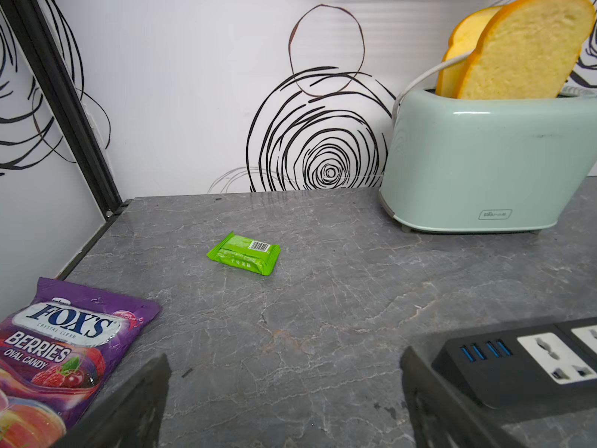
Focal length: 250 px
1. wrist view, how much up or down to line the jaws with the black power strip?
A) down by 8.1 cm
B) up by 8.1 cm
A) down by 8.1 cm
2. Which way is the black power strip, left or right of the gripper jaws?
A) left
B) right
B) right
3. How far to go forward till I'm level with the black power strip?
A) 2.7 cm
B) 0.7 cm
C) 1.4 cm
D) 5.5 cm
D) 5.5 cm
